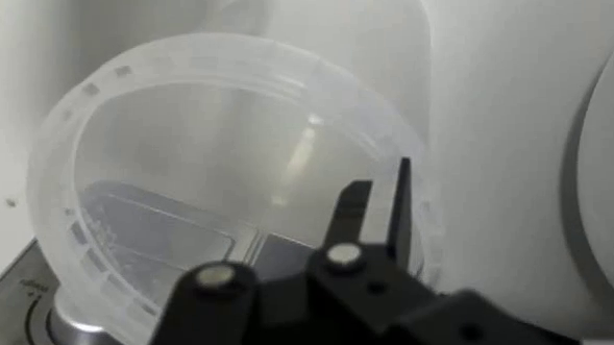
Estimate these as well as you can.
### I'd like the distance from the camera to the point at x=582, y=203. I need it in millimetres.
279 millimetres.

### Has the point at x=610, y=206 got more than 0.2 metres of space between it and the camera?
Yes.

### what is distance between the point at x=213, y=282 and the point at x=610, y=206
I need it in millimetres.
216 millimetres.

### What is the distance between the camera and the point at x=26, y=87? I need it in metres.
0.340 metres.

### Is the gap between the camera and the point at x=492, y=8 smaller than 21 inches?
Yes.

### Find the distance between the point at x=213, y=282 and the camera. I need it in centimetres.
11.5 centimetres.

